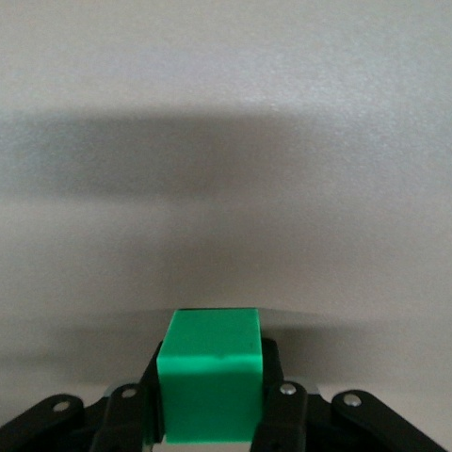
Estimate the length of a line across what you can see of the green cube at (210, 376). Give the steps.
Physical size ~ 3.5 cm
Endpoints: (158, 376), (263, 376)
Size in the image = 263 - 158 = 105 px
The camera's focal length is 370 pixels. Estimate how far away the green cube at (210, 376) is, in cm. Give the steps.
Distance = focal length * physical size / size in the image = 370 * 3.5 / 105 = 12.3 cm
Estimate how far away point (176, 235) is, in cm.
14.2
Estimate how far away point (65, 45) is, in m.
0.125
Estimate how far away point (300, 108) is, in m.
0.128
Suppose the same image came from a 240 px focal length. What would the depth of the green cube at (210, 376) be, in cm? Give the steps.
Distance = focal length * physical size / size in the image = 240 * 3.5 / 105 = 8.0 cm
